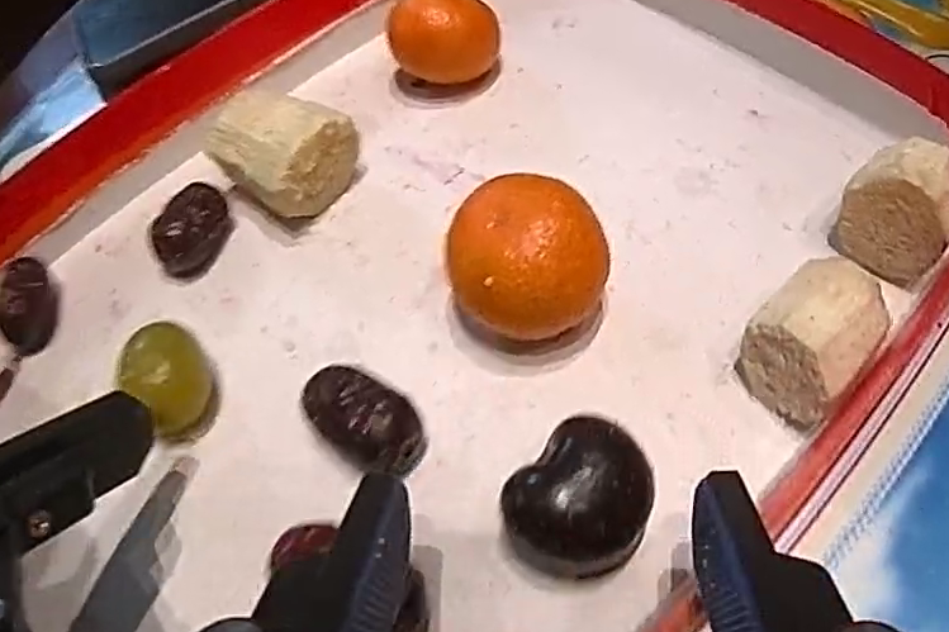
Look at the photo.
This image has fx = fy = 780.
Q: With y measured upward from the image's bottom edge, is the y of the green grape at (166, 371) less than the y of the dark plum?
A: No.
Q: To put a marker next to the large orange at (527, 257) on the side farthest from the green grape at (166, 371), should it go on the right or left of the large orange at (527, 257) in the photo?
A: Right.
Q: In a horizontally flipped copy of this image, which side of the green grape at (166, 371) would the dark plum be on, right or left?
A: Left.
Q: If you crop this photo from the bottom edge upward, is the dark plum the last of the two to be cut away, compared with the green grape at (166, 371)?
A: No.
